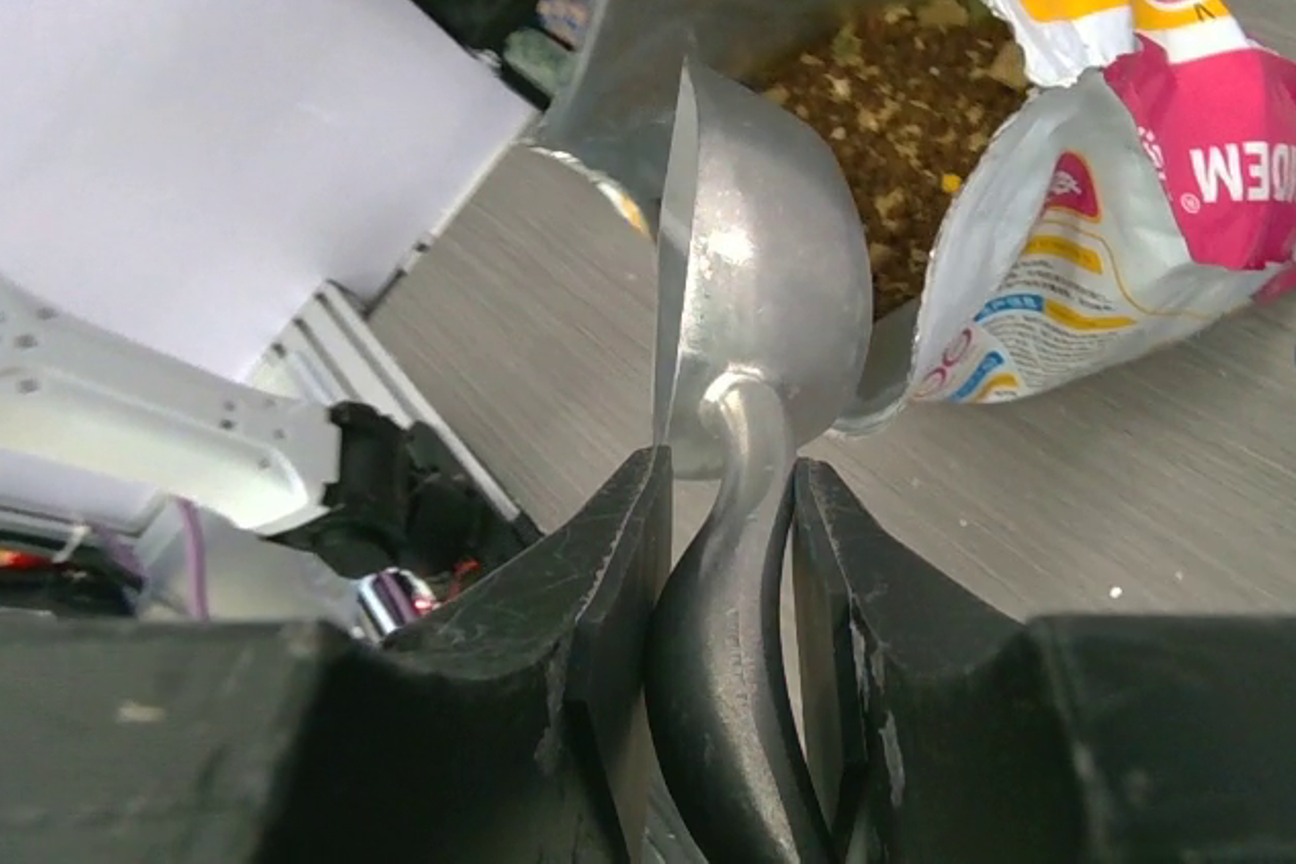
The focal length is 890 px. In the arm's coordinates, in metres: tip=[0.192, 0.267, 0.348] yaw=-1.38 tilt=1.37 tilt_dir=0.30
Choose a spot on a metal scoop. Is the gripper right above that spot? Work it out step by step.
Metal scoop: at (766, 285)
Spot straight below the gripper: (725, 475)
Offset right in the image ≈ 0.007 m
Offset up in the image ≈ 0.037 m
Image right, in the arm's axes = (cos(yaw), sin(yaw)) = (cos(-1.38), sin(-1.38)) = (0.190, -0.982)
Image up, in the arm's axes = (-sin(yaw), cos(yaw)) = (0.982, 0.190)
Move = offset right · image right + offset up · image up = 0.007 · (0.190, -0.982) + 0.037 · (0.982, 0.190) = (0.038, 0.000) m
Target = tip + move = (0.192, 0.267) + (0.038, 0.000) = (0.230, 0.267) m
Distance to move = √(0.038² + 0.000²) = 0.038 m
Lined up (within 0.02 m)? 0.038 ≥ 0.02, so no
